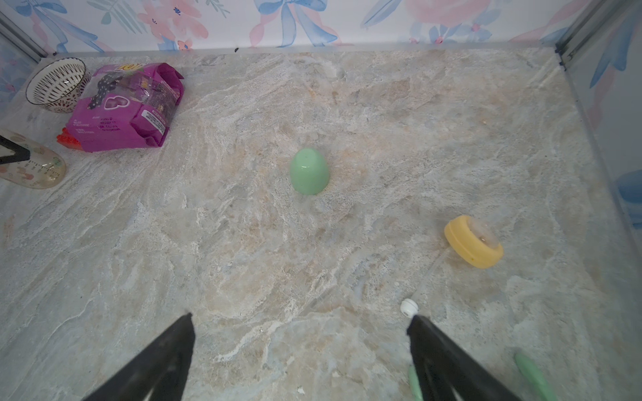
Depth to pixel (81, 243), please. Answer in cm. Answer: Pixel (81, 243) sits about 35.9 cm away.
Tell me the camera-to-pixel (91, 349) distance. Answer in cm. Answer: About 29.8 cm.
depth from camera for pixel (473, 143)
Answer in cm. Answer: 35.2 cm or so.
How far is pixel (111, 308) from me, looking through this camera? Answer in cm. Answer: Around 31.5 cm.
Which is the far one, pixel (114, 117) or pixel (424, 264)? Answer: Pixel (114, 117) lies farther out.
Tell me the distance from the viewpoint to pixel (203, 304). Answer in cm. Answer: That's 30.5 cm.
